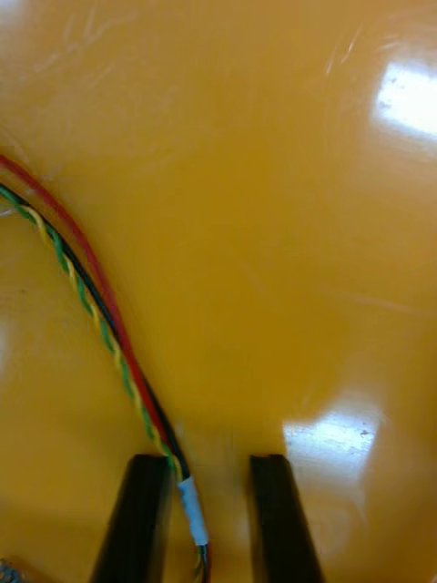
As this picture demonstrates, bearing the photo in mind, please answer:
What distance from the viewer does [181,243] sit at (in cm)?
8.0

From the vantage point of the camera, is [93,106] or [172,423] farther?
[172,423]

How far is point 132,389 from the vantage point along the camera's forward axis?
0.090m

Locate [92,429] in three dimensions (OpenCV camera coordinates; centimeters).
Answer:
(-3.2, 3.8, 9.8)

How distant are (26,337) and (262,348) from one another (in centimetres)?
5.8

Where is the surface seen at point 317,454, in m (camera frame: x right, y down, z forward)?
(0.030, 0.046, 0.100)

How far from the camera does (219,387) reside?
9.3 cm

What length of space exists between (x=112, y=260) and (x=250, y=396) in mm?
49

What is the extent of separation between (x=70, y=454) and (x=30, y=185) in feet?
0.239

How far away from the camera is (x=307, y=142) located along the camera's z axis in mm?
73

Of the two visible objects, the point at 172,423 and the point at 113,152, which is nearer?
the point at 113,152

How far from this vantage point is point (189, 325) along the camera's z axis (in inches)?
3.43

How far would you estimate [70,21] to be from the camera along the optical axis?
0.066 meters

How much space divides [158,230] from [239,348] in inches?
1.36

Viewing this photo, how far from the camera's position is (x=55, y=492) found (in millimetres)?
106

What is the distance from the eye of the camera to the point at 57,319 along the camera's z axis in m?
0.087

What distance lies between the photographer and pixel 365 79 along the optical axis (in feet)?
0.225

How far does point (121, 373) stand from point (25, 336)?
0.025 metres

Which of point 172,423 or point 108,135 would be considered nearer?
point 108,135

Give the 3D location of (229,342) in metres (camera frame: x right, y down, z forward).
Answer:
(0.005, 0.013, 0.088)
